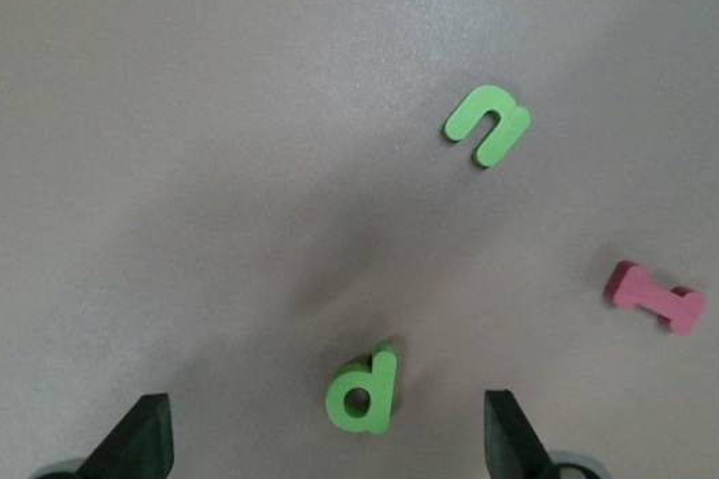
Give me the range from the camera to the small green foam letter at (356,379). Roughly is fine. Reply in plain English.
The small green foam letter at (356,379) sits about 8 inches away.
